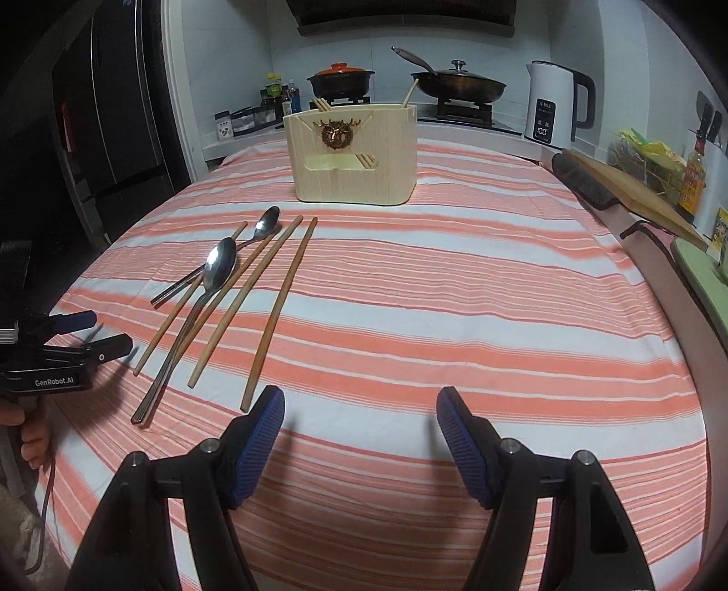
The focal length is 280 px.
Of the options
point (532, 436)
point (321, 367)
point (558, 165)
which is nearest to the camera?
point (532, 436)

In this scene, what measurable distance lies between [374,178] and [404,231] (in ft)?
0.288

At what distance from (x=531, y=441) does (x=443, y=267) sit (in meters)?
0.158

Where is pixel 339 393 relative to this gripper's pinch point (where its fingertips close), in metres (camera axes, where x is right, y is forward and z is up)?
(-0.012, 0.028, -0.009)

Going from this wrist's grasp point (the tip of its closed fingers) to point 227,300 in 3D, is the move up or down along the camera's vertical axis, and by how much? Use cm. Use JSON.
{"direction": "up", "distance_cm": 4.8}

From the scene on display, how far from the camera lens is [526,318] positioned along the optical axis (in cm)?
18.5

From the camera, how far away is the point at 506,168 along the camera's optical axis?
460 mm

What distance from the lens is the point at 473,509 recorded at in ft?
0.335

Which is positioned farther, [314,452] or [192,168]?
[192,168]

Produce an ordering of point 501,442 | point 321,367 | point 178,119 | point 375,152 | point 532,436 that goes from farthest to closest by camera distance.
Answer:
point 178,119 → point 375,152 → point 321,367 → point 532,436 → point 501,442

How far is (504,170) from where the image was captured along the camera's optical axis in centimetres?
44.9

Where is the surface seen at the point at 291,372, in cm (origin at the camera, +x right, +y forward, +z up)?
(-4.2, 16.9, -3.6)

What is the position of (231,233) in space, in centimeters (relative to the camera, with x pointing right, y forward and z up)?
(-16.0, 31.4, 10.1)

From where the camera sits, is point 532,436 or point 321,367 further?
point 321,367

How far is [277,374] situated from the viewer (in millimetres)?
168

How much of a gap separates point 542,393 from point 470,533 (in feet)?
0.311

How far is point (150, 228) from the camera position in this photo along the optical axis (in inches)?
14.96

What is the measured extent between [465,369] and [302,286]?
5.57 inches

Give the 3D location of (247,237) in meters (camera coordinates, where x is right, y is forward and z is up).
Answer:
(-0.131, 0.302, 0.091)

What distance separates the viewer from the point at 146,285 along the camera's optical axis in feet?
0.840

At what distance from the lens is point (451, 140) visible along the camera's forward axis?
565 mm

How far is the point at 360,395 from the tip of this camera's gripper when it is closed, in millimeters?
28

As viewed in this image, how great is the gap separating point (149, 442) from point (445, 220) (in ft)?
1.128

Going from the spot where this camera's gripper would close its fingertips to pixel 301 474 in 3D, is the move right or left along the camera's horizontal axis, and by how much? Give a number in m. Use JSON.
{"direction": "left", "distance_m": 0.030}

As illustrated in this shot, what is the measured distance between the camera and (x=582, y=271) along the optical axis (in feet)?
0.709

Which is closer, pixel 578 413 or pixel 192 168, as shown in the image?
pixel 578 413
